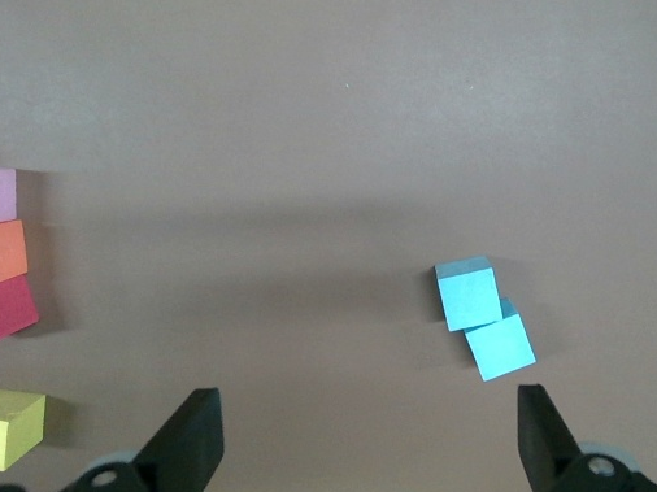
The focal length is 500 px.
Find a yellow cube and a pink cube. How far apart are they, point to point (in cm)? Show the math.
Yellow cube: pixel (13, 412), depth ≈ 56.7 cm
Pink cube: pixel (1, 181), depth ≈ 57.0 cm
Offset in the image plane ≈ 26.4 cm
Depth offset = 57.0 − 56.7 = 0.3 cm
Total distance = √(offset in the image plane² + depth offset²) = √(26.4² + 0.3²) = 26.4 cm
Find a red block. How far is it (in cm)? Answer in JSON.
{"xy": [9, 305], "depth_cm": 55.7}
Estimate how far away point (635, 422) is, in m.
0.605
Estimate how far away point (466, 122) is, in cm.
55.9
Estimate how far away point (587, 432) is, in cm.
60.7
